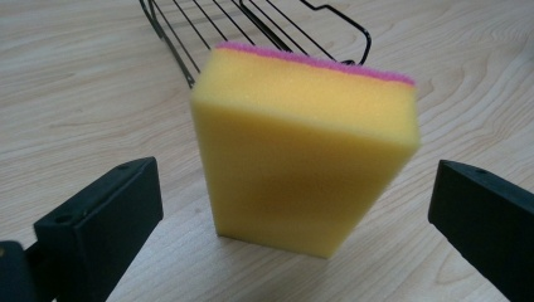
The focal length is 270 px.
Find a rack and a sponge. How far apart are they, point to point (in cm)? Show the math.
Rack: pixel (252, 19), depth ≈ 31.2 cm
Sponge: pixel (302, 156), depth ≈ 9.1 cm
Difference across the image ≈ 15.5 cm
Depth difference = 31.2 - 9.1 = 22.1 cm
Straight-line distance = sqrt(difference across the image^2 + depth difference^2) = sqrt(15.5^2 + 22.1^2) = 27.0 cm
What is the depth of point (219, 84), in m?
0.084
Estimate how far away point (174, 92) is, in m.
0.235
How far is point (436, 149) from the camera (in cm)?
22.0
